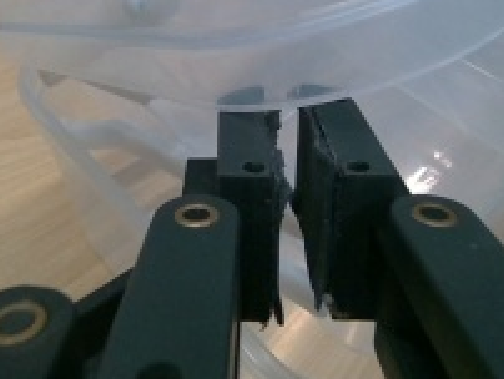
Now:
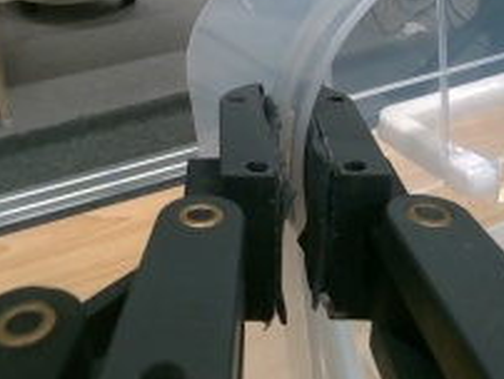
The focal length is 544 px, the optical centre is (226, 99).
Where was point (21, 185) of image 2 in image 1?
out of view
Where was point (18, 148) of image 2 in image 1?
out of view
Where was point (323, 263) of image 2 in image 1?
on the gripper
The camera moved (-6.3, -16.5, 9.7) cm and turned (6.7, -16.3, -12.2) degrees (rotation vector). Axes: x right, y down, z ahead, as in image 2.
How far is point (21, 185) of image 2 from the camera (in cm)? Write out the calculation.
In image 1: out of view, so can't triangulate
Depth ≈ 124.2 cm
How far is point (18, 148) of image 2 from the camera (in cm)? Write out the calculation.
In image 1: out of view, so can't triangulate
Depth ≈ 133.9 cm
